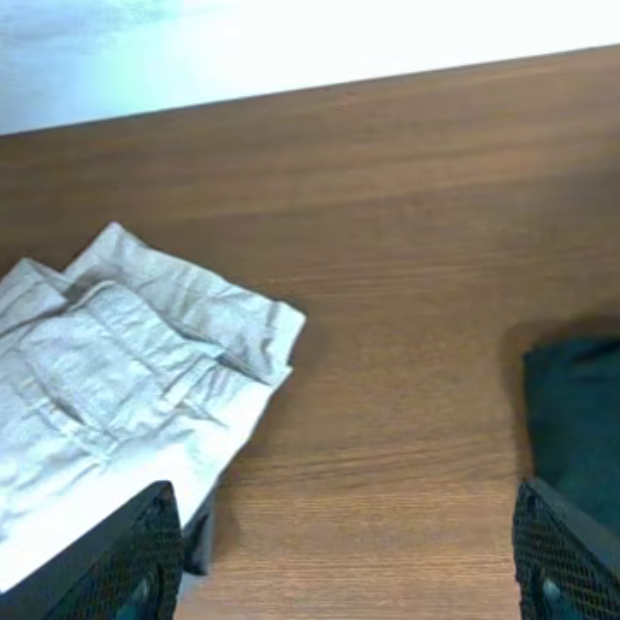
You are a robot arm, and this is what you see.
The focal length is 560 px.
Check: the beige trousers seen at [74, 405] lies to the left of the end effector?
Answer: Yep.
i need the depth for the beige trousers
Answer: Approximately 42.9 centimetres.
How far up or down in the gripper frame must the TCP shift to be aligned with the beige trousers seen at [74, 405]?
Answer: 18.2 centimetres down.
